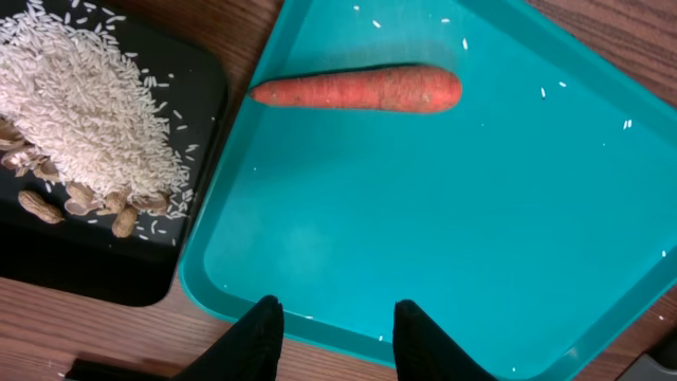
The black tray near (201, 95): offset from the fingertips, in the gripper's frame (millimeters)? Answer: left by 87 mm / up by 31 mm / forward by 152 mm
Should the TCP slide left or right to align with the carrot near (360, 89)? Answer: right
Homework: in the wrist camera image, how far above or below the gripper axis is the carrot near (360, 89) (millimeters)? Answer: up by 37 mm
